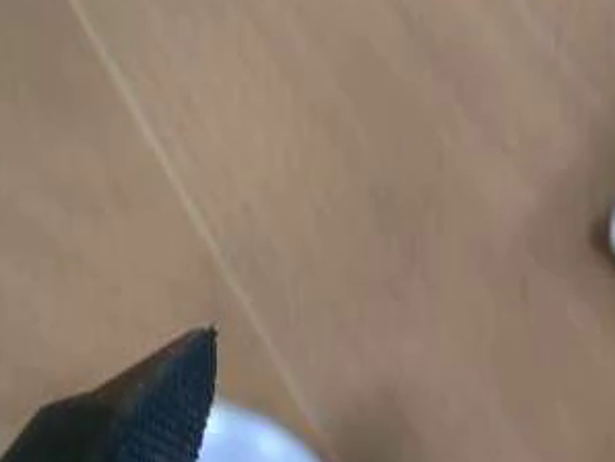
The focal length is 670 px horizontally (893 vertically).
**Question:** Can you measure the spot at x=176, y=244 to the spot at x=469, y=122 (inches)? Roughly is fine. Number only.
**Answer:** 4

**Question:** From the camera's point of view, is the spot at x=308, y=79 more than 23 in away?
**Answer:** Nope.

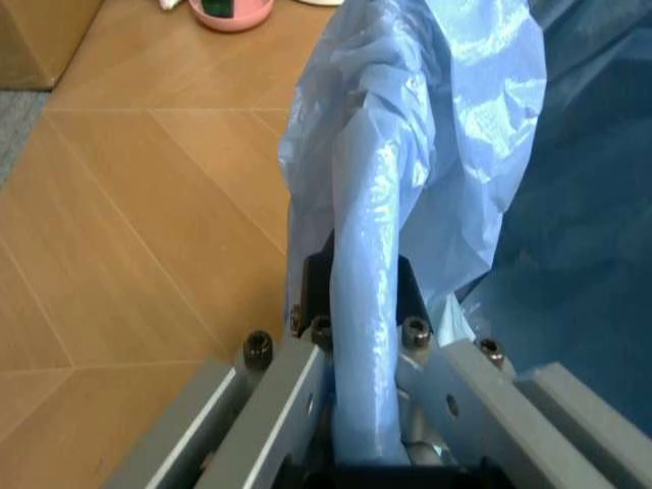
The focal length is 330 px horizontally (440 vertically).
**Question:** Can you measure the spot at x=471, y=102 to the spot at x=320, y=324 (inches)? Roughly is fine. Number only.
**Answer:** 3

**Question:** From the camera's point of view, is the spot at x=58, y=288 more than 40 in away?
**Answer:** Nope.

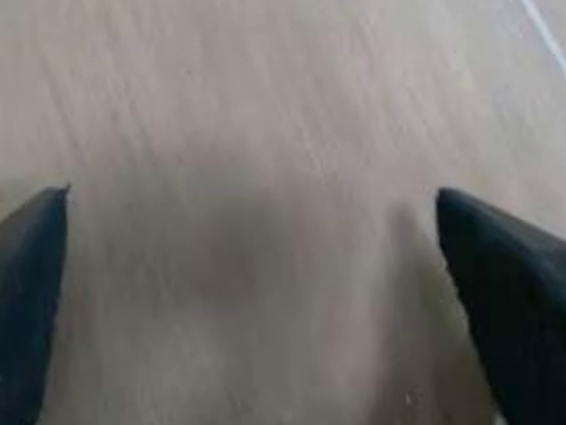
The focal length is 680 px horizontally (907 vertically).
**Question:** From the camera's point of view, is the spot at x=430, y=121 more than 8 in away?
**Answer:** Nope.

